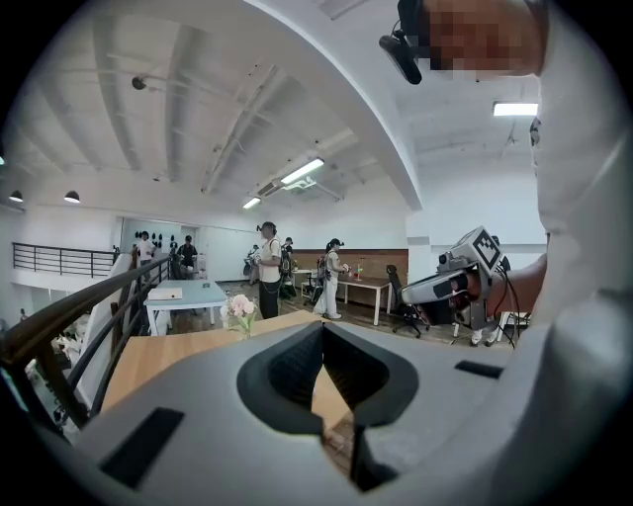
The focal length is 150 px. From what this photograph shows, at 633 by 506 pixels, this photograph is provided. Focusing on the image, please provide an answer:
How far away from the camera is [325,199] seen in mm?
4253

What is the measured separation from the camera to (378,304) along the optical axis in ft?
8.175

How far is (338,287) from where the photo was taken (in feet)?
12.903

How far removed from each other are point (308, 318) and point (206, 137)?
3.953m

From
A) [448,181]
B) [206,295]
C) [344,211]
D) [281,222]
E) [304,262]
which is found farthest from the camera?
[281,222]

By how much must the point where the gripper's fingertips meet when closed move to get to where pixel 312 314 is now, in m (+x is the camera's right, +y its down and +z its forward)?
(-0.058, 0.463, 1.034)

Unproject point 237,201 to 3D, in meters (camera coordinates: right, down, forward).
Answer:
(-3.185, -1.967, 5.356)

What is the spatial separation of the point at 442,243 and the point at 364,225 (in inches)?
68.43

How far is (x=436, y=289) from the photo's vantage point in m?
0.177

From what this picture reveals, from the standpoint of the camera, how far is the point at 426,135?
1.869m

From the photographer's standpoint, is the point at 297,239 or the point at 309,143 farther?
the point at 297,239

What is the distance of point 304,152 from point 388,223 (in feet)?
7.891

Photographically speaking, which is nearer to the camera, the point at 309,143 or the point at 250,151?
the point at 309,143

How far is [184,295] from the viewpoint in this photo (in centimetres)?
121.8

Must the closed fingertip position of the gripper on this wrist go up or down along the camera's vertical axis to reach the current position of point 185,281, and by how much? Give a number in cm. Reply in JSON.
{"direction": "down", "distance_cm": 40.0}

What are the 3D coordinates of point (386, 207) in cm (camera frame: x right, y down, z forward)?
(151.7, -97.8, 311.2)

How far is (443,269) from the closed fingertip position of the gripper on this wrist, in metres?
0.251

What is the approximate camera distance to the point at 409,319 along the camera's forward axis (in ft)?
7.082

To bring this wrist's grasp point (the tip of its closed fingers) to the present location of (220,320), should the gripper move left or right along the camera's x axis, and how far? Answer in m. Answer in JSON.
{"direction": "left", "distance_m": 1.719}

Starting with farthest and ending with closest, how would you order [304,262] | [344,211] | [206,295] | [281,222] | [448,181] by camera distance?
1. [281,222]
2. [304,262]
3. [344,211]
4. [448,181]
5. [206,295]

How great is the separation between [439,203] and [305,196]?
367.2 cm

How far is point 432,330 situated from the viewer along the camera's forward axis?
6.522 ft

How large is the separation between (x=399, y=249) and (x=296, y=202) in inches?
145.20

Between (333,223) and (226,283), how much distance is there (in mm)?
4410

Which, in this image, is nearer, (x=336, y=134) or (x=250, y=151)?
(x=336, y=134)

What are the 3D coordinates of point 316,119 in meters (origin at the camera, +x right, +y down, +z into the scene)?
(-0.039, -2.214, 2.033)

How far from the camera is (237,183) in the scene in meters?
4.214
